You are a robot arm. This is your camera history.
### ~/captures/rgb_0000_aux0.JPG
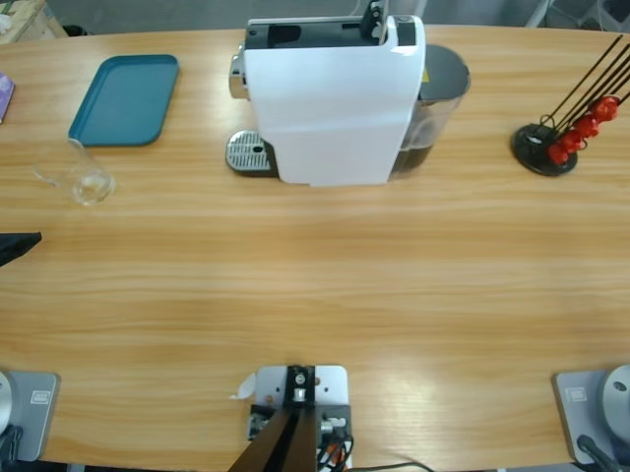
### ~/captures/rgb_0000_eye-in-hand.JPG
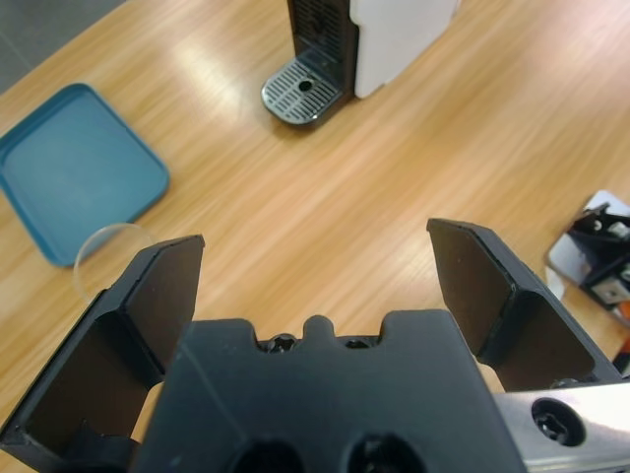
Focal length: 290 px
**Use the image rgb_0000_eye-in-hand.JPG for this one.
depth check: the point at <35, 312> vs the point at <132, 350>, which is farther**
My answer is the point at <35, 312>.

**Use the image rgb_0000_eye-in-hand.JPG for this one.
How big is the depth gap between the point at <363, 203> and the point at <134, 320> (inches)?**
Around 10.0 inches, I think.

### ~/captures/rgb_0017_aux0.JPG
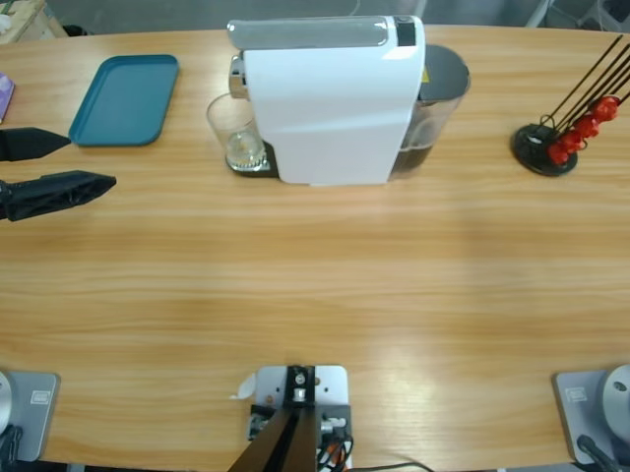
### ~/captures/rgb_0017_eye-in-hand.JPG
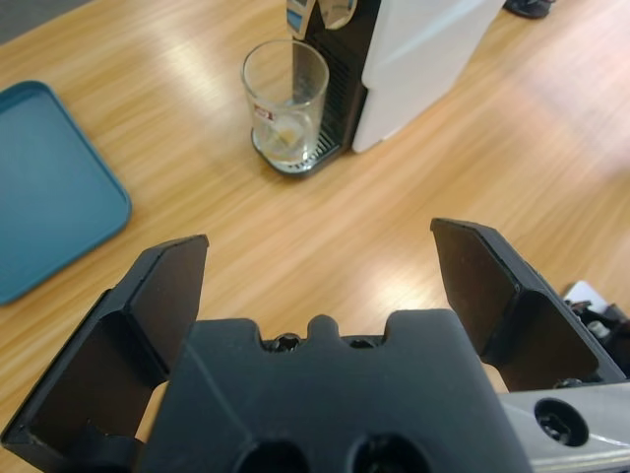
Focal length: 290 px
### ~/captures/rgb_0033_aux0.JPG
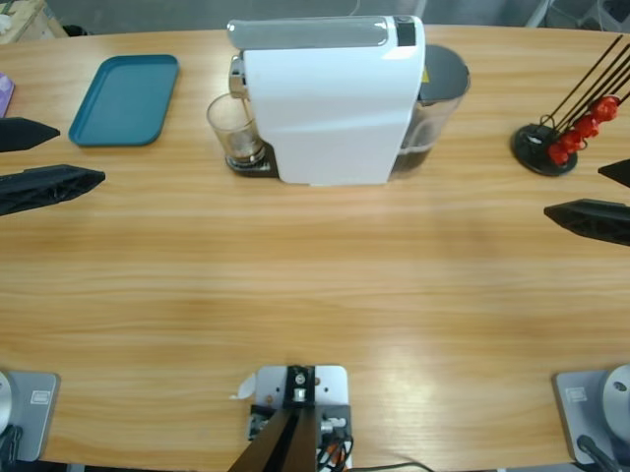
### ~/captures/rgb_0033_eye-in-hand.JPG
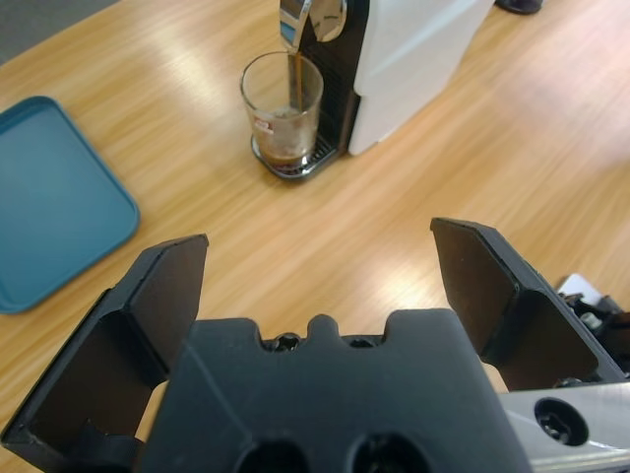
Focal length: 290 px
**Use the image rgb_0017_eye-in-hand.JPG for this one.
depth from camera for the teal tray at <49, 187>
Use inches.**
It's roughly 11.9 inches from the lens.

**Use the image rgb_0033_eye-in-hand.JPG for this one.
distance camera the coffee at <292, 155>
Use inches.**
Somewhere near 11.7 inches.

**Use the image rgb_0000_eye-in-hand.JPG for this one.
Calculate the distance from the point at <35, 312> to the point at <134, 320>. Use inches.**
Looks like 14.3 inches.

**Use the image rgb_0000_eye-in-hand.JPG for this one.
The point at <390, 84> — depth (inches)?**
Around 14.6 inches.

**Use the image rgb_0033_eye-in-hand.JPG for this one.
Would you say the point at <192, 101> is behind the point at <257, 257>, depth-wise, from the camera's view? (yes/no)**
Yes.

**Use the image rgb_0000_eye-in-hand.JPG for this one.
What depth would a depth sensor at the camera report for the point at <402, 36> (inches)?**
The depth is 12.8 inches.

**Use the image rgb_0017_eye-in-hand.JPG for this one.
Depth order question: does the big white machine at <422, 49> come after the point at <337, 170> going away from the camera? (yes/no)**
No.

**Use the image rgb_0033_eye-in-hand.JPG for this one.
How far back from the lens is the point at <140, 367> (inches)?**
The point at <140, 367> sits about 3.3 inches away.

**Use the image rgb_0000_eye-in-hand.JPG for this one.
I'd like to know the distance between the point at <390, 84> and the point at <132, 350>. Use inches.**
I'd say 16.0 inches.

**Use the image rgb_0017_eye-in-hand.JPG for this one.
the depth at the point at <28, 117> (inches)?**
Depth: 12.7 inches.

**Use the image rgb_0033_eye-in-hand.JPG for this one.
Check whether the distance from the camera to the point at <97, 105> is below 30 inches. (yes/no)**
Yes.

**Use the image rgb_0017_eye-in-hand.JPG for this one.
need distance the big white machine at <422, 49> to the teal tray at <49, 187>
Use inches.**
I'd say 15.4 inches.

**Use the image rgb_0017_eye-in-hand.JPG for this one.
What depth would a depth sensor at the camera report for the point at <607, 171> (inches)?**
Looks like 14.9 inches.

